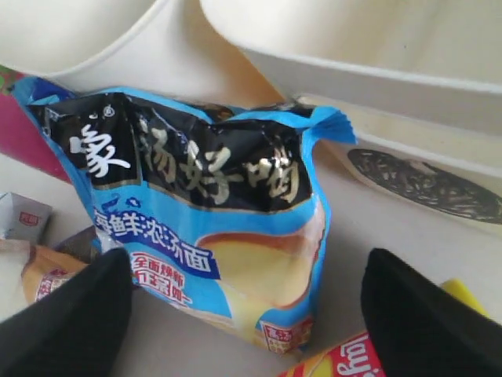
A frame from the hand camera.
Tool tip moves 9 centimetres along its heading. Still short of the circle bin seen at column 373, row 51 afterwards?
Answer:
yes
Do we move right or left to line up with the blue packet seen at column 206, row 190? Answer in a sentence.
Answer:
Relative to the end effector, the blue packet seen at column 206, row 190 falls on the left.
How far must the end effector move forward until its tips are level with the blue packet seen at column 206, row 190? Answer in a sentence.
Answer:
The approach depth from the fingertips to the blue packet seen at column 206, row 190 is about 3.4 centimetres.
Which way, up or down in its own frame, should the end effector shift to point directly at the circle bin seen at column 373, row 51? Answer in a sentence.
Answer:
To aim directly at the circle bin seen at column 373, row 51, the end effector must shift, in its own frame, up.
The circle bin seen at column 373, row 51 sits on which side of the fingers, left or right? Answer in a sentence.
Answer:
Relative to my fingers, the circle bin seen at column 373, row 51 is on my right.
